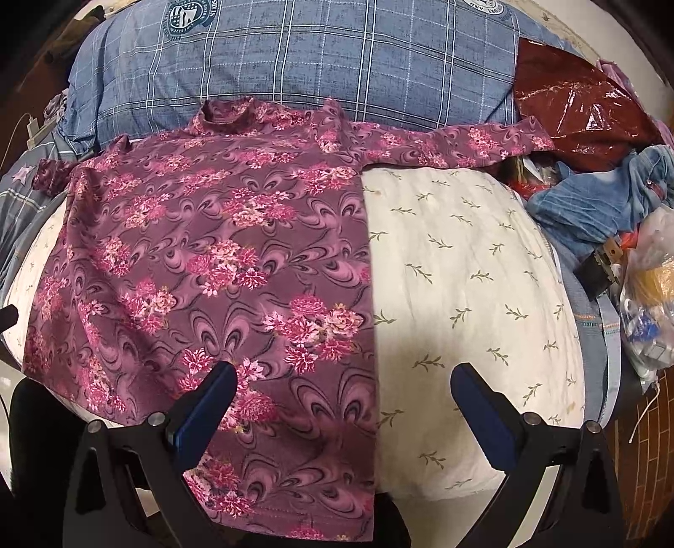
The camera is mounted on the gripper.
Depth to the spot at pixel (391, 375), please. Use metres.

Somewhere near 0.168 m.

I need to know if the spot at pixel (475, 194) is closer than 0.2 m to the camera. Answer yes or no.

no

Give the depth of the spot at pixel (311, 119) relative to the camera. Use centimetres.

About 35.0 cm.

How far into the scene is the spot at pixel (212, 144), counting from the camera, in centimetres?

It's 31.0 cm away.

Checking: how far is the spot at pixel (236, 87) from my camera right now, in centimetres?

It's roughly 33.9 cm from the lens.

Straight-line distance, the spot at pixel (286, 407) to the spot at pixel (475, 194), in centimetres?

Roughly 32.2 cm in a straight line.

